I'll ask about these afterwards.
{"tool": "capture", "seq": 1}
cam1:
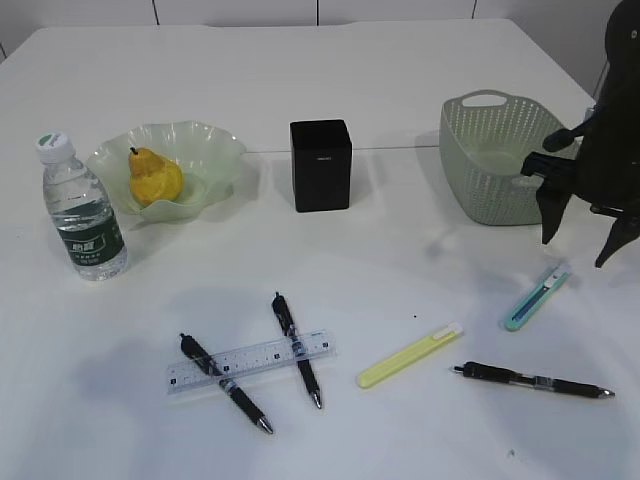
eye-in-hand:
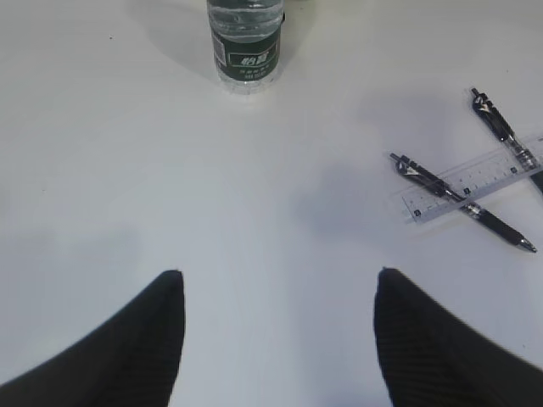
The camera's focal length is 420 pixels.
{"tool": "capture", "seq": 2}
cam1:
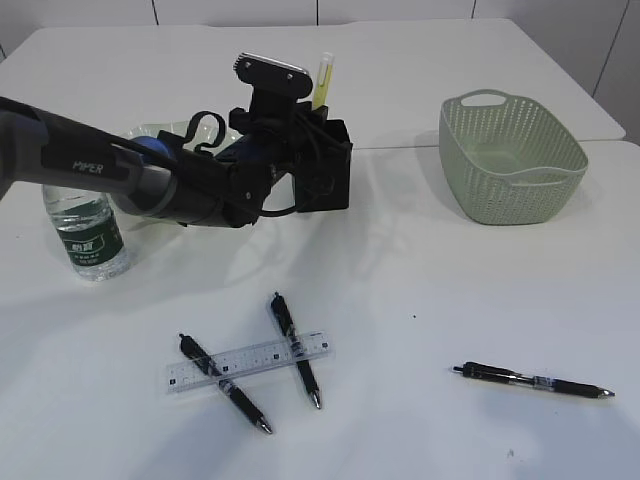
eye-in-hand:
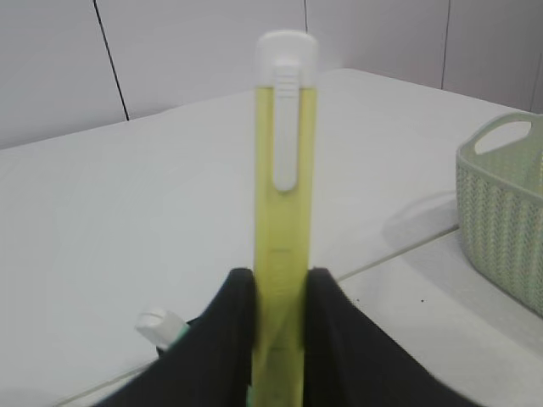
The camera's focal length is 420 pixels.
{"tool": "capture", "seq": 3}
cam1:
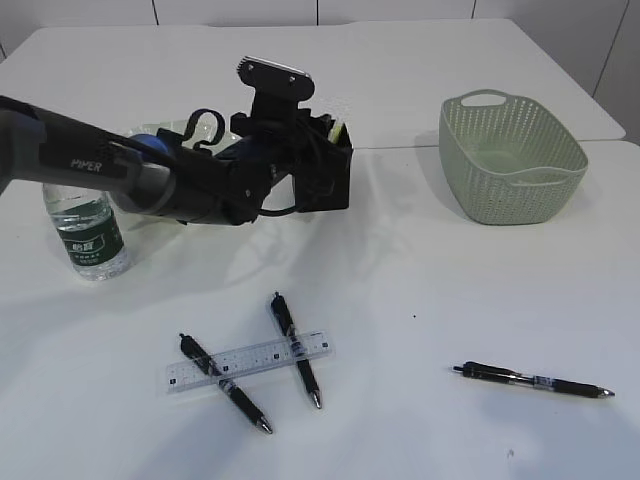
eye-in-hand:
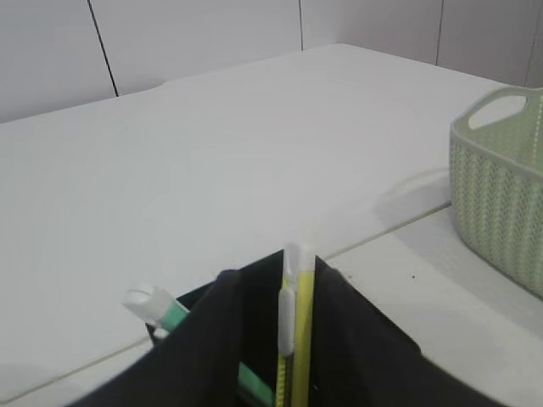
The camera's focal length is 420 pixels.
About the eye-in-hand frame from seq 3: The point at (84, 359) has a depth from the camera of 274 mm.
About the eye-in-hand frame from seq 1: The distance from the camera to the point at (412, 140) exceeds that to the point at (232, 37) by 72 mm.
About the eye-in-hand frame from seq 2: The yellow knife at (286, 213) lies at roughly 102 mm from the camera.
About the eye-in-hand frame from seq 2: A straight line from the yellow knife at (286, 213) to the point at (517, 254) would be 231 mm long.
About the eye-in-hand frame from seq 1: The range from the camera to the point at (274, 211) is 369 mm.
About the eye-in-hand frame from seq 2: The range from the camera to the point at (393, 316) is 297 mm.
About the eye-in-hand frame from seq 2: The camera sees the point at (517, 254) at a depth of 270 mm.
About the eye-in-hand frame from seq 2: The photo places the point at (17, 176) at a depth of 591 mm.
